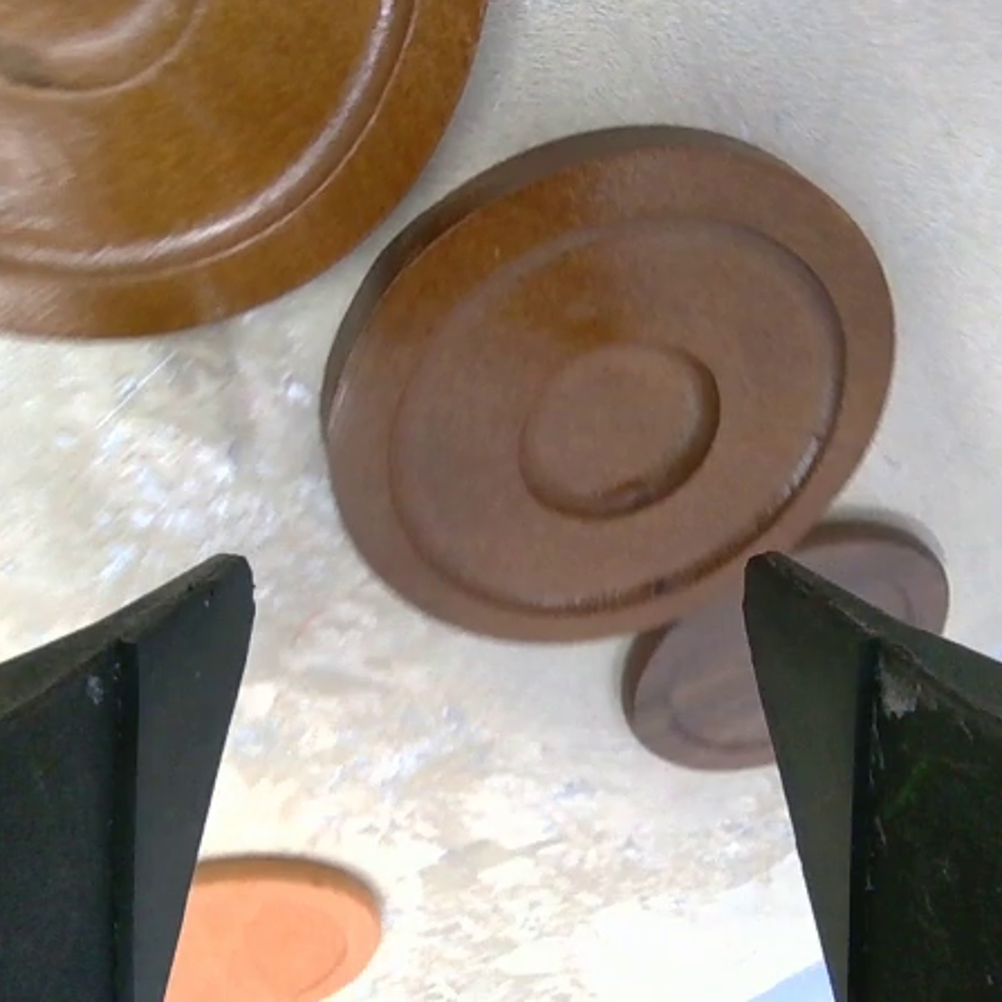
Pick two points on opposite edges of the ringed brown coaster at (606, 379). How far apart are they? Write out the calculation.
True size ≈ 10.6 cm
Edge pixels: (363, 556), (840, 209)
Size in the image = √((840 - 363)² + (556 - 209)²) = 590 px
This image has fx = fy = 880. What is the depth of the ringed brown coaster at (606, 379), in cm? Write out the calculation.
Depth = focal length × true size / size in the image = 880 × 10.6 / 590 = 15.8 cm
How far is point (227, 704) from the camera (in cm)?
13.6
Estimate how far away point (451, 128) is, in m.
0.134
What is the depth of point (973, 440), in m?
0.204
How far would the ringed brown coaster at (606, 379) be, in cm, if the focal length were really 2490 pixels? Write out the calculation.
Depth = focal length × true size / size in the image = 2490 × 10.6 / 590 = 44.7 cm
